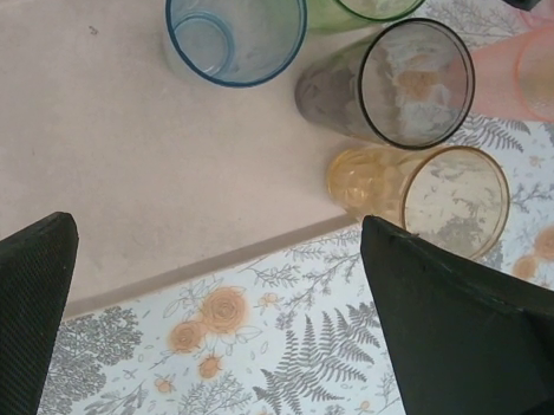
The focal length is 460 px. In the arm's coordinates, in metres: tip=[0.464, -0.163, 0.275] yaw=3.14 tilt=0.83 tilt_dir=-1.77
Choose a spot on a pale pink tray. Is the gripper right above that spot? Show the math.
Pale pink tray: pixel (184, 179)
Going straight down, the gripper lands at: (159, 169)
Gap right in the picture ≈ 0.023 m
Gap up in the picture ≈ -0.008 m
Picture right, in the arm's axes = (cos(yaw), sin(yaw)) = (cos(3.14), sin(3.14)) = (-1.000, 0.002)
Picture up, in the arm's axes = (-sin(yaw), cos(yaw)) = (-0.002, -1.000)
Move = gap right · picture right + gap up · picture up = 0.023 · (-1.000, 0.002) + (-0.008) · (-0.002, -1.000) = (-0.023, 0.008) m
Goal = tip + move = (0.464, -0.163) + (-0.023, 0.008) = (0.441, -0.155) m
Length of the move = √((-0.023)² + 0.008²) = 0.024 m
Lined up (within 0.02 m)? 0.024 ≥ 0.02, so no
